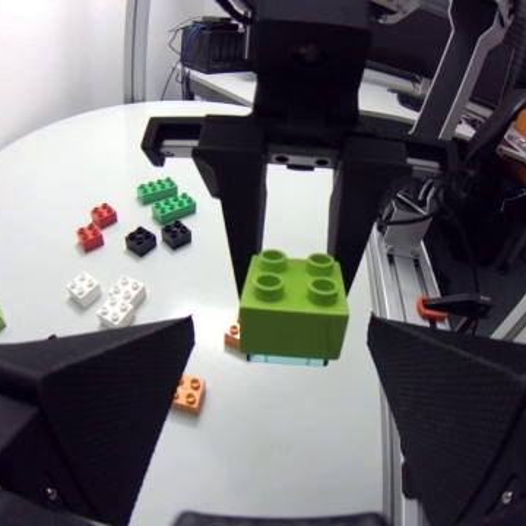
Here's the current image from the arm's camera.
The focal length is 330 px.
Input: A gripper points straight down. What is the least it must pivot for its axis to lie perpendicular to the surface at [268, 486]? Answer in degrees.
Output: 0°
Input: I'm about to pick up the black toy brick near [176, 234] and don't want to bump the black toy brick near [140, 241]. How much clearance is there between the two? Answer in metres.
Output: 0.012 m
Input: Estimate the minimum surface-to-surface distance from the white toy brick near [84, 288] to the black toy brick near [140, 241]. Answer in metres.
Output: 0.074 m
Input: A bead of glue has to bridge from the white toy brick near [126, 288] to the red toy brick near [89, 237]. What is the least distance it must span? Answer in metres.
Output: 0.093 m
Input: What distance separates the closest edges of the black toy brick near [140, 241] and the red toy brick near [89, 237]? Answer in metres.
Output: 0.037 m
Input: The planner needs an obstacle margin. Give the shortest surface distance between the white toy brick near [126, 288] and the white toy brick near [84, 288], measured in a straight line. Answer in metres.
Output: 0.020 m
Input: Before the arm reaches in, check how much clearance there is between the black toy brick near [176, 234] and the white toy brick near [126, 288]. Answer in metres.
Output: 0.084 m
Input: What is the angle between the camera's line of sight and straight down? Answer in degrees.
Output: 47°
